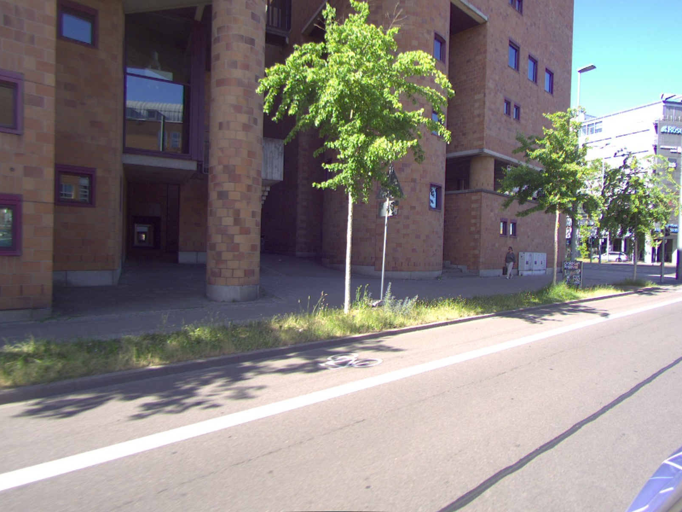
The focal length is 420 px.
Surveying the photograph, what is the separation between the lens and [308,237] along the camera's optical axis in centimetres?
2451

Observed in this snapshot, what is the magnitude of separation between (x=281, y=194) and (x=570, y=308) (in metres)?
18.7

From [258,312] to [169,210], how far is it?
1872cm

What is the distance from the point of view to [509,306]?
11.5 m

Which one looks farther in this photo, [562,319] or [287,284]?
[287,284]

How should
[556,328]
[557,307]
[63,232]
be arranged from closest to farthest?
1. [556,328]
2. [63,232]
3. [557,307]

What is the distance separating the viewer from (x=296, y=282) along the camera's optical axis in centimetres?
1405

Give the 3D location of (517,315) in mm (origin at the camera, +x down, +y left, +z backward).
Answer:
(1390, -4315, -10409)

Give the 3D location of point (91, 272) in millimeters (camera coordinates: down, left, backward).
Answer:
(419, 6563, -11106)

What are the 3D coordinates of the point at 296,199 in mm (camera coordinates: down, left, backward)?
(-3145, 2528, -24254)

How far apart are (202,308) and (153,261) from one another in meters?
9.48

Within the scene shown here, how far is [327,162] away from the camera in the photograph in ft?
26.5

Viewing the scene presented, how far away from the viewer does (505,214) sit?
78.4 ft

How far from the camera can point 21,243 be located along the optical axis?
287 inches

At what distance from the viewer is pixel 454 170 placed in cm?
2867

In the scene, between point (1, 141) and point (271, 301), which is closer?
point (1, 141)

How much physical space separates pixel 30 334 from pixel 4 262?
5.47 feet

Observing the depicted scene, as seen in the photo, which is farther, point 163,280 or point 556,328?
point 163,280

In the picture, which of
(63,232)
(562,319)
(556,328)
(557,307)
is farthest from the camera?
(557,307)

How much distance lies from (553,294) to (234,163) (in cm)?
1141

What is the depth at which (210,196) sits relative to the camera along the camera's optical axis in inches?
404

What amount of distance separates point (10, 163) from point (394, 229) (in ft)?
45.5

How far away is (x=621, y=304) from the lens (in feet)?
43.7
